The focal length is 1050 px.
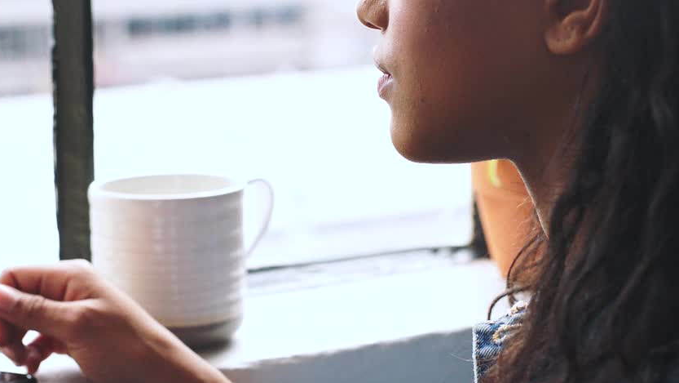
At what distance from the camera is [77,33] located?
1.01 m

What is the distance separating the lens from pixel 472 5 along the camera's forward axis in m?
0.69

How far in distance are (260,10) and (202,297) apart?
0.36 m

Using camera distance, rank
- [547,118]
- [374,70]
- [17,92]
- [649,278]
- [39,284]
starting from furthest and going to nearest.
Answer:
[374,70] → [17,92] → [39,284] → [547,118] → [649,278]

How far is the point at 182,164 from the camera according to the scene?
3.88 feet

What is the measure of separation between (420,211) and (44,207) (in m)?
0.46

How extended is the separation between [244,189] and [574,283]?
1.34ft

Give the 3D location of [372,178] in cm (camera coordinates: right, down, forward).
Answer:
(4, -2, 129)

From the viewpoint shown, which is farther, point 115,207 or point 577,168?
point 115,207

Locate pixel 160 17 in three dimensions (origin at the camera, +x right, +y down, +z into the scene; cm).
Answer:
(-19, -18, 109)

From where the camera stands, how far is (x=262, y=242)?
3.92ft

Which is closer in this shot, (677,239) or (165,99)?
(677,239)

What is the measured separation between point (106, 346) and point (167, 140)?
0.38m

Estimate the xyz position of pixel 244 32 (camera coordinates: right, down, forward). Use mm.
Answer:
(-103, -173, 1141)

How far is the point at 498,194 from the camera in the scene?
107cm

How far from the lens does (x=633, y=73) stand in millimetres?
609

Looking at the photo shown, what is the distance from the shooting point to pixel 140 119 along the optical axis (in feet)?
3.62

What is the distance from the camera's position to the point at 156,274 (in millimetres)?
914

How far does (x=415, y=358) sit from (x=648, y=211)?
0.48 m

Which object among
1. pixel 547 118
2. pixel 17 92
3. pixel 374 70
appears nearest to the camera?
pixel 547 118

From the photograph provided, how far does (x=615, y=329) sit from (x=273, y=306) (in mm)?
575

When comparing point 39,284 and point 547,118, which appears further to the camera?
point 39,284

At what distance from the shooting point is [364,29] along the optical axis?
1.23 metres
